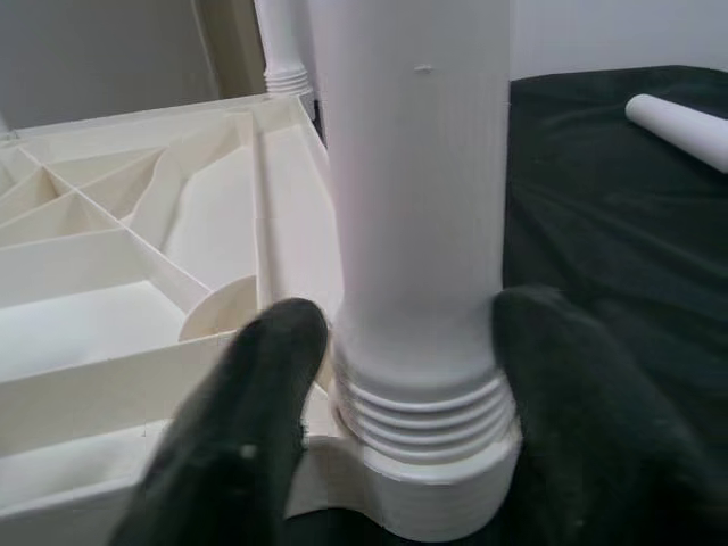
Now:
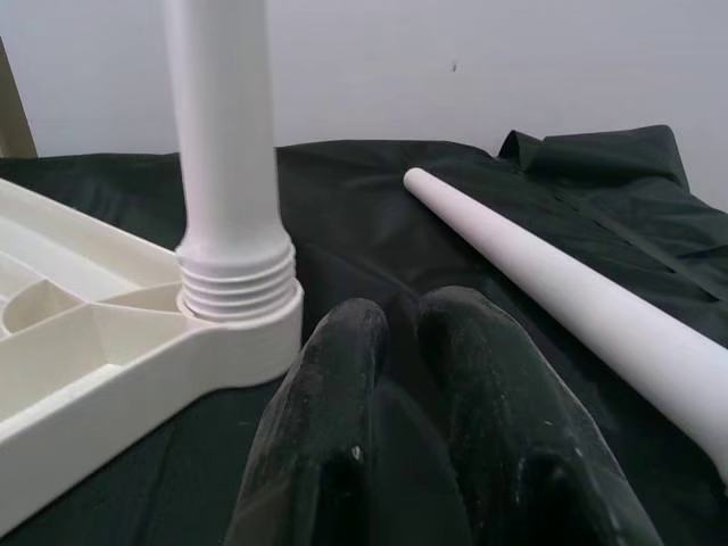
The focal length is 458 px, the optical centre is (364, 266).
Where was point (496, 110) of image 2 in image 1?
out of view
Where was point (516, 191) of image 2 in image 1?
out of view
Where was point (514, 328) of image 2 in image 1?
on the gripper
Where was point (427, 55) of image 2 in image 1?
out of view
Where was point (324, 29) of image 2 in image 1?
out of view
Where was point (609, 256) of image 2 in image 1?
out of view
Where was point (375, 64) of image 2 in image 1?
out of view
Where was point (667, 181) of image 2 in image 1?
out of view
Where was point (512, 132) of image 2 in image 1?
out of view
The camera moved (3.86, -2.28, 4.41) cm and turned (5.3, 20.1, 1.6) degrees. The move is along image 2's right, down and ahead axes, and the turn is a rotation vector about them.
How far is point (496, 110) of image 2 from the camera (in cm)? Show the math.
In image 1: out of view, so can't triangulate
Depth by eye: about 58.1 cm
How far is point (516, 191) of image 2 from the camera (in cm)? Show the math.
In image 1: out of view, so can't triangulate
Depth by eye: about 45.2 cm
